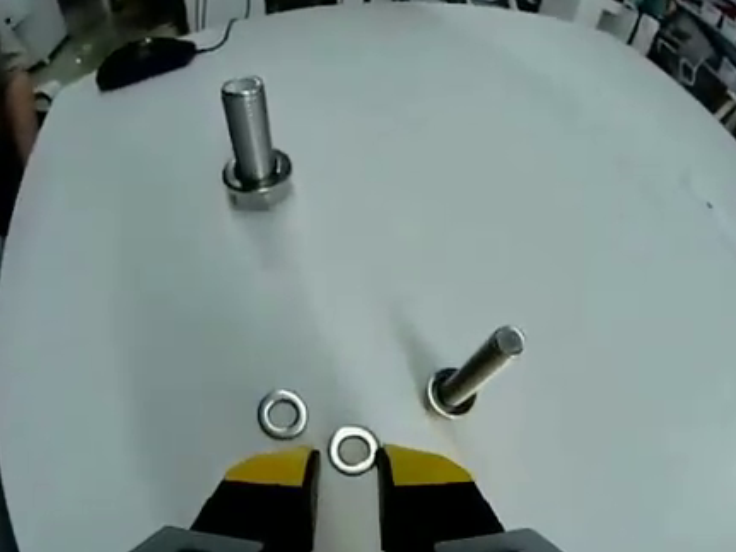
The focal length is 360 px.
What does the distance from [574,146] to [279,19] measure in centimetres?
37.3

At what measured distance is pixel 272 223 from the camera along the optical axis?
178mm

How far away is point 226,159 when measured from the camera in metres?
0.20

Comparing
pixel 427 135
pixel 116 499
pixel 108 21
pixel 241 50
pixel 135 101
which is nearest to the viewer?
pixel 116 499

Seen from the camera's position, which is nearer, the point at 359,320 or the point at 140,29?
the point at 359,320

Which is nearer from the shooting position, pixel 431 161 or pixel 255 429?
pixel 255 429

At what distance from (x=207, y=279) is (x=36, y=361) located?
0.11 m

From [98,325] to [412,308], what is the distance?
150mm

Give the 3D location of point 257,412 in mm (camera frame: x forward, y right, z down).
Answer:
(127, -42, 52)

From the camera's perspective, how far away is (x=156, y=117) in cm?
23.3

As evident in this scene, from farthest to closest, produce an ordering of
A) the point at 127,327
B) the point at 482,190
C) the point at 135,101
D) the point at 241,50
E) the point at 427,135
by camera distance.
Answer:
1. the point at 241,50
2. the point at 135,101
3. the point at 427,135
4. the point at 482,190
5. the point at 127,327

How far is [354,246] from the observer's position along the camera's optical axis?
17.3 centimetres

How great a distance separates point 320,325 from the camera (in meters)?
0.15

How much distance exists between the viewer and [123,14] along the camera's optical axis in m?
2.16

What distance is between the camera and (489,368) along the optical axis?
0.10m

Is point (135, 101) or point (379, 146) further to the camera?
point (135, 101)

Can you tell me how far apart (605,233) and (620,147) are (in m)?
0.14

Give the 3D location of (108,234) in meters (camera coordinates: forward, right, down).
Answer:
(0.167, -0.147, -0.025)

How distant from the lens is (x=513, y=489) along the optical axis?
0.12 m

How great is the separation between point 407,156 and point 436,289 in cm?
9.5

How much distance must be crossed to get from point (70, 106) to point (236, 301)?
0.34 metres

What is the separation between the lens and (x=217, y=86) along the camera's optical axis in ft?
0.85

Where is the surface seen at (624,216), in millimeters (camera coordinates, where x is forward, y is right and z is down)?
(210, 186, -44)
